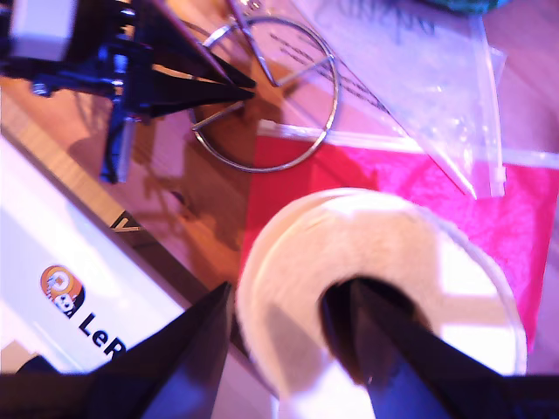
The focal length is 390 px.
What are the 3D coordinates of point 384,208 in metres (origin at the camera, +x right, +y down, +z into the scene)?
(0.034, -0.001, 0.135)

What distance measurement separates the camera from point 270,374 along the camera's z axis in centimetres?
13.6

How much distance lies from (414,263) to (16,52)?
209 millimetres

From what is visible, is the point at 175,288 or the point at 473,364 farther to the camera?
the point at 175,288

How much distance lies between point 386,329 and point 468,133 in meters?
0.28

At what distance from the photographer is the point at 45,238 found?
0.37 m

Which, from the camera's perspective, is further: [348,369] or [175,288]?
[175,288]

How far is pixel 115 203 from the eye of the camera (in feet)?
1.22

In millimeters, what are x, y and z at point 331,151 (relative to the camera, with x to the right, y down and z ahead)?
(40, -53, 345)

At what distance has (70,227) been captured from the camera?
37.0cm

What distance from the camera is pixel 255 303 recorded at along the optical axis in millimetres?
136

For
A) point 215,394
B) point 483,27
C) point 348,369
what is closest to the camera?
point 215,394

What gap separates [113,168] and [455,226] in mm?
273

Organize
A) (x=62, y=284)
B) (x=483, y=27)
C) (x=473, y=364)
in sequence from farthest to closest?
1. (x=62, y=284)
2. (x=483, y=27)
3. (x=473, y=364)

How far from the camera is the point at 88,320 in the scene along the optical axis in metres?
0.37

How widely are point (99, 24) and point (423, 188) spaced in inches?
10.52

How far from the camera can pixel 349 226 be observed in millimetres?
135

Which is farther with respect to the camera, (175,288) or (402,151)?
(175,288)

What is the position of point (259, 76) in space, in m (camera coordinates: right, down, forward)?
(-0.023, -0.120, 0.350)

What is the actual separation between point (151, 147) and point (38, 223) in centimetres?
12.8

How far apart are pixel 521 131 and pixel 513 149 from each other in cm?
1.7

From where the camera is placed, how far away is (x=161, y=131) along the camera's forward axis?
36.3 cm

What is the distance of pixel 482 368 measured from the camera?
8.0 cm
